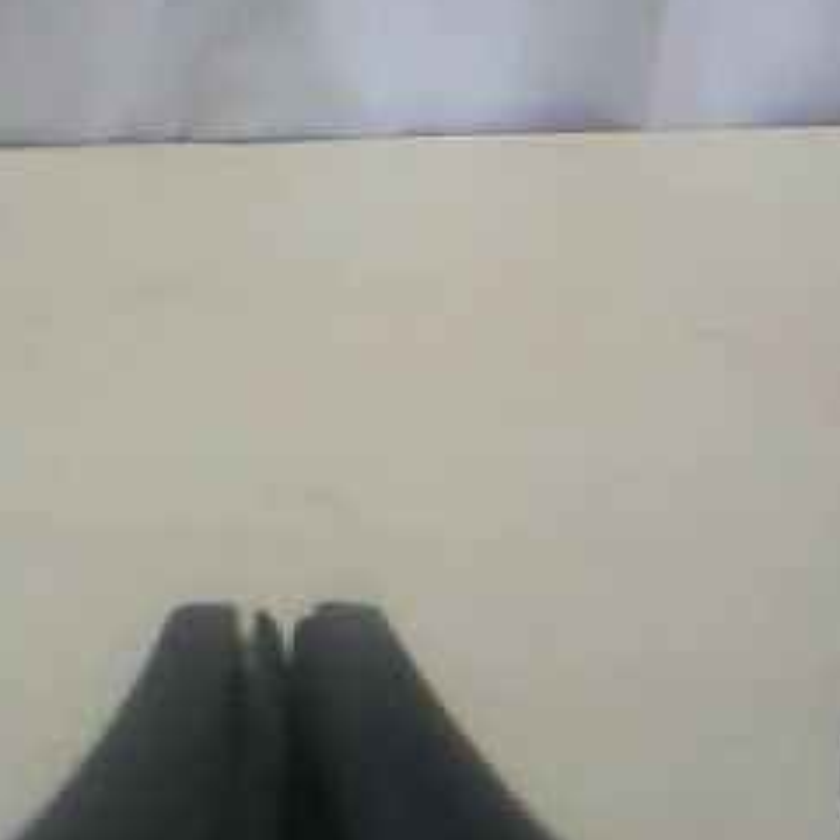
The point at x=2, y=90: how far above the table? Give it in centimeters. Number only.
2.3
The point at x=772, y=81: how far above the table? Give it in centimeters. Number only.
2.0
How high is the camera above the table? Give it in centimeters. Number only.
27.3
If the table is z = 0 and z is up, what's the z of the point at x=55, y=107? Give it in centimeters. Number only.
1.6
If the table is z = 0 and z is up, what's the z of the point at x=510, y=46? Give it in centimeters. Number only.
3.7
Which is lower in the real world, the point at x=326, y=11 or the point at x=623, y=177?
point at x=623, y=177
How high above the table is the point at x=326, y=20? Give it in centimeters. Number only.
4.9
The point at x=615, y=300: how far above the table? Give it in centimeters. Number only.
0.0
